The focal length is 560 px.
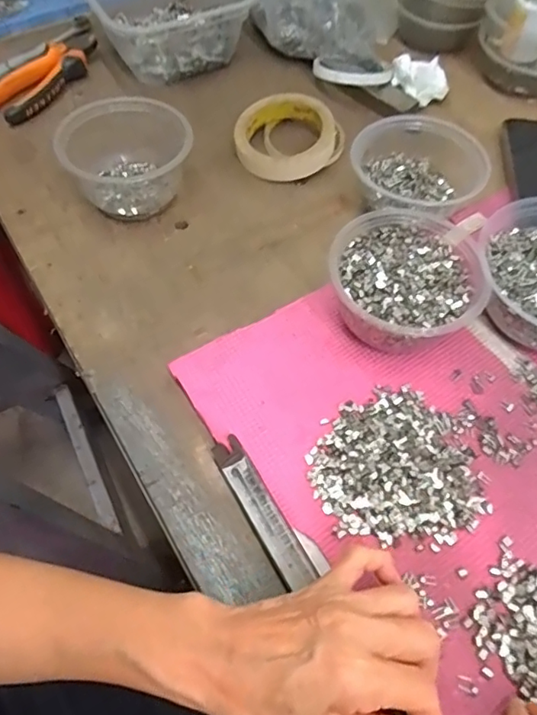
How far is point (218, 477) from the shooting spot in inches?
15.59

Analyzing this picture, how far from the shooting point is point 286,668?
268mm

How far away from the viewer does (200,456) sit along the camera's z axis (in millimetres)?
403

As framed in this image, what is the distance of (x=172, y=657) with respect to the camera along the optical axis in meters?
0.281

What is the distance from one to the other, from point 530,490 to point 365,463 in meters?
0.115

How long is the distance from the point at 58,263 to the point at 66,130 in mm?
121

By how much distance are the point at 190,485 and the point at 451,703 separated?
0.206 m

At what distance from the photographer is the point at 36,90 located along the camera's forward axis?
23.24 inches

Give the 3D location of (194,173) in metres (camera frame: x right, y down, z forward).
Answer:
(-0.071, -0.177, 0.537)

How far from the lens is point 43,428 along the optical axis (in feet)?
3.703

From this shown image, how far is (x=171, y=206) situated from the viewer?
20.39 inches

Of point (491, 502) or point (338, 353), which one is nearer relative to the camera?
point (491, 502)

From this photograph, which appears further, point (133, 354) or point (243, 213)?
point (243, 213)

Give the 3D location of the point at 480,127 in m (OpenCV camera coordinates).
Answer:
(0.227, -0.247, 0.600)

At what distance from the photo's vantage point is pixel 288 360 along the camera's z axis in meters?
0.431

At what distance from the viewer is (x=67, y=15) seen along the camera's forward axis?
0.658 meters

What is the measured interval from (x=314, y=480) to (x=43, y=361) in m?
0.689

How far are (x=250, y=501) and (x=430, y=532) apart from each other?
0.120m

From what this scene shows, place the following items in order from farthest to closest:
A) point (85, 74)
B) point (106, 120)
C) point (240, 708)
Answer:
1. point (85, 74)
2. point (106, 120)
3. point (240, 708)

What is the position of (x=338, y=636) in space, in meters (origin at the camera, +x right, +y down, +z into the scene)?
(0.034, 0.136, 0.272)

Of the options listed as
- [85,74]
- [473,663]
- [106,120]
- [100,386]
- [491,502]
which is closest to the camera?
[473,663]

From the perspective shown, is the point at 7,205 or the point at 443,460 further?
the point at 7,205

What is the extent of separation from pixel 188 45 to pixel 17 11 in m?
0.232
